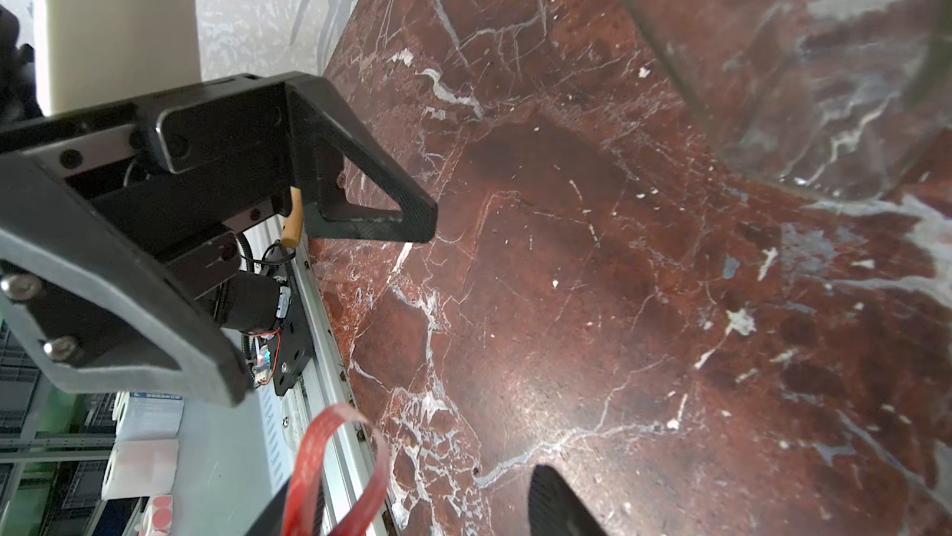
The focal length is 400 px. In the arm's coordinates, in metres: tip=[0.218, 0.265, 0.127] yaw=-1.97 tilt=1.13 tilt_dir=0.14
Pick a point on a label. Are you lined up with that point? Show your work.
Label: at (309, 476)
Spot straight below the gripper: (635, 468)
Gap right in the picture ≈ -0.011 m
Gap up in the picture ≈ 0.001 m
Picture right, in the arm's axes = (cos(yaw), sin(yaw)) = (cos(-1.97), sin(-1.97)) = (-0.389, -0.921)
Picture up, in the arm's axes = (-sin(yaw), cos(yaw)) = (0.921, -0.389)
Move = gap right · picture right + gap up · picture up = -0.011 · (-0.389, -0.921) + 0.001 · (0.921, -0.389) = (0.005, 0.010) m
Goal = tip + move = (0.218, 0.265) + (0.005, 0.010) = (0.223, 0.275) m
Length of the move = √(0.005² + 0.010²) = 0.011 m
Lined up (within 0.02 m)? 0.011 < 0.02, so yes
